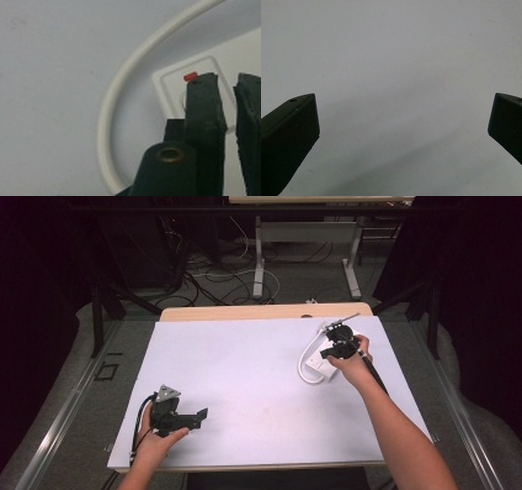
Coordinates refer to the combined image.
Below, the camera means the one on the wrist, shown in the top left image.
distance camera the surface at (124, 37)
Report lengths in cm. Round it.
It's about 20 cm away.
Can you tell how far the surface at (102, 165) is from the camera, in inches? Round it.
Looks like 7 in.
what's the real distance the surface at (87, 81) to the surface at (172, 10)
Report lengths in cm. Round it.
The distance is about 7 cm.
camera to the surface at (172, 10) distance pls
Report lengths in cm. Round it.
Depth: 20 cm.
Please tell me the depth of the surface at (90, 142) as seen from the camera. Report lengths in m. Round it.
Roughly 0.19 m from the viewpoint.
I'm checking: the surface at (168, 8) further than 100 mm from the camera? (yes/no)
yes
